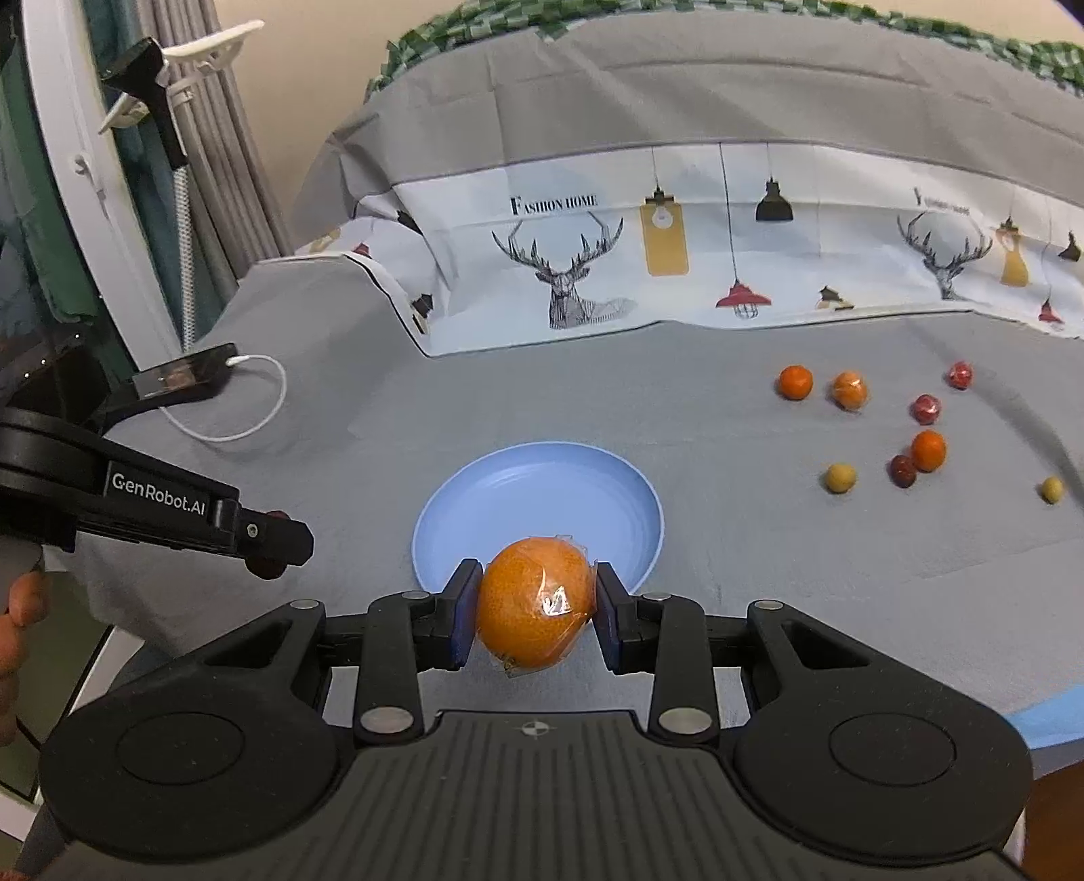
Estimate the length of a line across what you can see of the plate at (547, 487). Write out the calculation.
True size ≈ 19.9 cm
Edge pixels: (419, 517), (662, 517)
Size in pixels = 662 - 419 = 243 px
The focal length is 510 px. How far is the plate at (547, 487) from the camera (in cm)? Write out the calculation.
Depth = focal length × true size / size in pixels = 510 × 19.9 / 243 = 41.8 cm
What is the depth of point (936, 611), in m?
0.28
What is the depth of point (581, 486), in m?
0.44
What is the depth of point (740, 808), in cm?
4.1
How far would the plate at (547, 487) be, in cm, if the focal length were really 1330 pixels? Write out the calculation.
Depth = focal length × true size / size in pixels = 1330 × 19.9 / 243 = 108.9 cm
